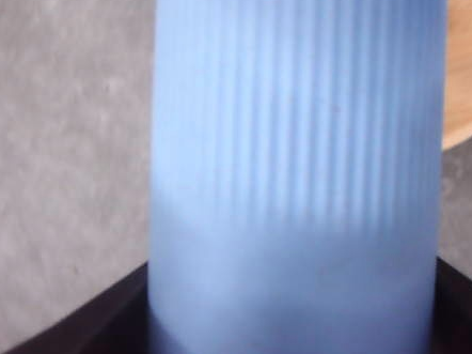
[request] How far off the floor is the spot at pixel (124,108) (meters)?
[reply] 0.000 metres
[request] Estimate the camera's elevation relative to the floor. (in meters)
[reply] 0.286 metres
